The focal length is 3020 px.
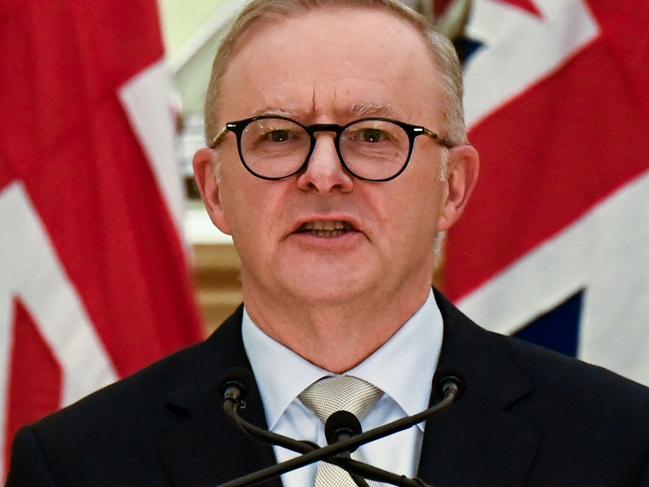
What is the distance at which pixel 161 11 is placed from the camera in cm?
889

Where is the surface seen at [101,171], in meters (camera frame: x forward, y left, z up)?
(7.88, 0.58, 0.19)

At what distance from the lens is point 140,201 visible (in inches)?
316

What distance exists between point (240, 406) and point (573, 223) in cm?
347

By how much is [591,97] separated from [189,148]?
1882 millimetres

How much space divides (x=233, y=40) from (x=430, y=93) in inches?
16.9

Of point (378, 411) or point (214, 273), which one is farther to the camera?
point (214, 273)

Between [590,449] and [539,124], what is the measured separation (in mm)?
2917

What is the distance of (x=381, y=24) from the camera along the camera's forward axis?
18.2ft

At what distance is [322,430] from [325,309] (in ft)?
0.70

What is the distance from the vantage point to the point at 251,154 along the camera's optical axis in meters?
5.32

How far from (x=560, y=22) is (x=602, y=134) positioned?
0.35m

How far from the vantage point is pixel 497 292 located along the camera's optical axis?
814 centimetres

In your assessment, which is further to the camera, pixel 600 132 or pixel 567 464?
pixel 600 132

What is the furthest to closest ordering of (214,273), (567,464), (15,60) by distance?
(214,273) > (15,60) > (567,464)

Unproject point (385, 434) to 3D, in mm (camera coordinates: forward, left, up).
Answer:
(4364, -88, -276)

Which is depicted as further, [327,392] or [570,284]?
[570,284]

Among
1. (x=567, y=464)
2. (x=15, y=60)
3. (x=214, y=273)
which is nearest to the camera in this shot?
(x=567, y=464)

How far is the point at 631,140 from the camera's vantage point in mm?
7909

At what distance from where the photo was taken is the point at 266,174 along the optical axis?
207 inches

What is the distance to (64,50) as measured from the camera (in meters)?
7.86

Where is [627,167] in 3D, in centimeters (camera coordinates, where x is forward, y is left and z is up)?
(790, -79, 20)

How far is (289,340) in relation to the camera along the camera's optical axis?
547 centimetres
